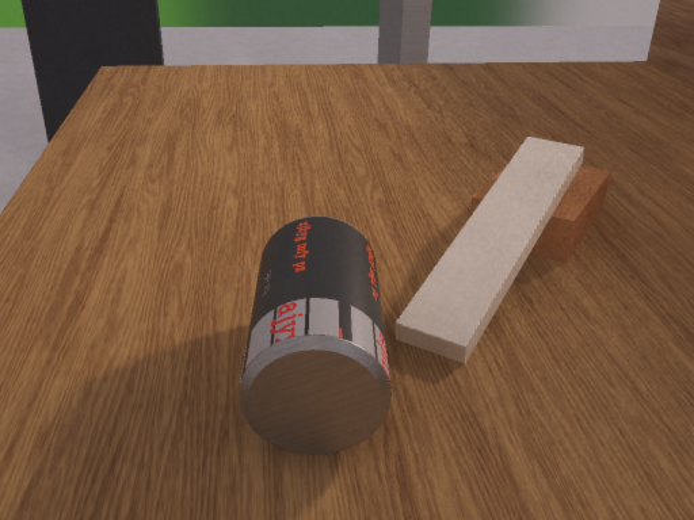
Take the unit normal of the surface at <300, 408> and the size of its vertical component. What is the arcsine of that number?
0°
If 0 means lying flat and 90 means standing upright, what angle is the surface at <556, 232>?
90°
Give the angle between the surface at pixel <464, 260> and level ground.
13°
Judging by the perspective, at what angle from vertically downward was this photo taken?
61°
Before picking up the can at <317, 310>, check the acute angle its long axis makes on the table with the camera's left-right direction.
89°
